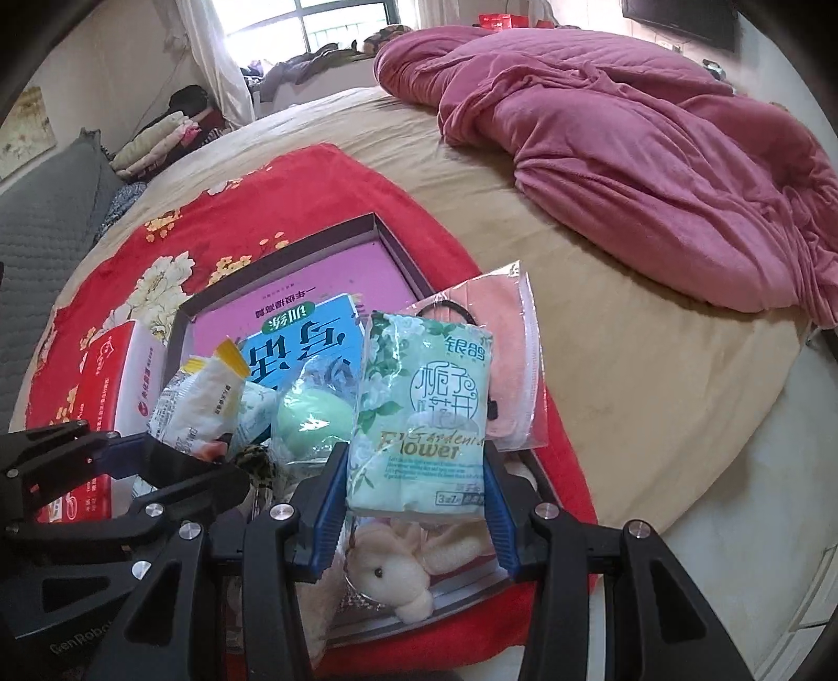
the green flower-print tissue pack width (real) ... 4.3 cm
